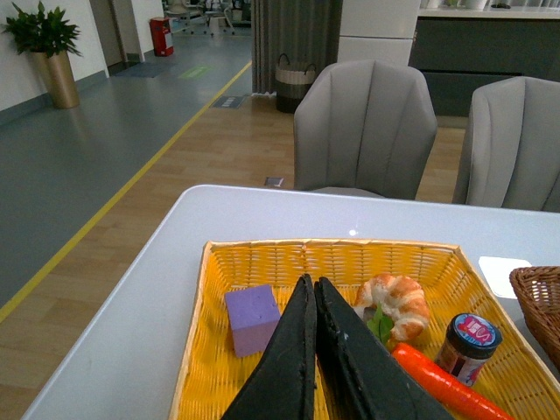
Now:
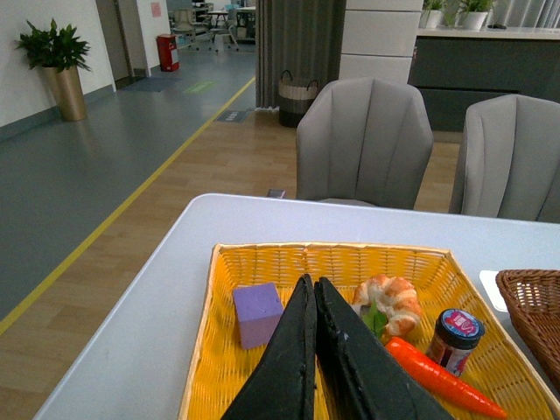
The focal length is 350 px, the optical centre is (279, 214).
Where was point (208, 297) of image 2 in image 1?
[198, 301]
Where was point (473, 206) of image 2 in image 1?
[479, 195]
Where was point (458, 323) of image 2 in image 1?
[472, 330]
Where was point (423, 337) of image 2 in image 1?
[432, 341]
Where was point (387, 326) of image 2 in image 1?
[392, 331]
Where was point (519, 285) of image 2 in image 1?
[534, 284]
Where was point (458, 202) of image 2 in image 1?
[463, 190]
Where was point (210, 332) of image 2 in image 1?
[200, 340]
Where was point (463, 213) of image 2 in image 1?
[468, 202]
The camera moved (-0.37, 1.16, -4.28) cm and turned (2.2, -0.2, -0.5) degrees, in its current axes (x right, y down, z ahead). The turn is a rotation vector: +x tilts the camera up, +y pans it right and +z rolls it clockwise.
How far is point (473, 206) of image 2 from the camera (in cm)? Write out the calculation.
In image 1: (479, 195)
Lens distortion: small
With the camera's turn undone = (479, 195) rotated by (-2.2, 0.2, 0.5) degrees = (480, 210)
Disparity in x = 480 − 473 = 7 px, too small to triangulate
Estimated depth ≈ 98.5 cm
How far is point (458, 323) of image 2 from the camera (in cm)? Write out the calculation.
In image 1: (472, 330)
Lens distortion: small
With the camera's turn undone = (472, 330) rotated by (-2.2, 0.2, 0.5) degrees = (475, 347)
Disparity in y = 347 − 323 = 24 px
Pixels from centre = 347 − 214 = 133 px
Depth = (focal length × move down − pixels from centre × move ahead) / disparity = (350 × 1.16 − 133 × (-4.28)) / 24 = (406 − (-569.24)) / 24 = 975.24 / 24 = 40.6 cm
